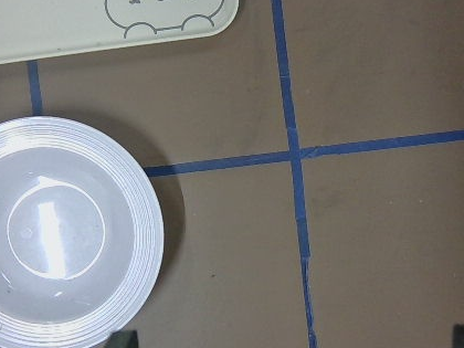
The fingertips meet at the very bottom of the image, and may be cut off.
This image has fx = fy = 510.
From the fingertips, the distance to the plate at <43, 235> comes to 404 millimetres.
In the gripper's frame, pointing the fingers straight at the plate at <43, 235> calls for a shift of 218 millimetres left and 60 millimetres down.
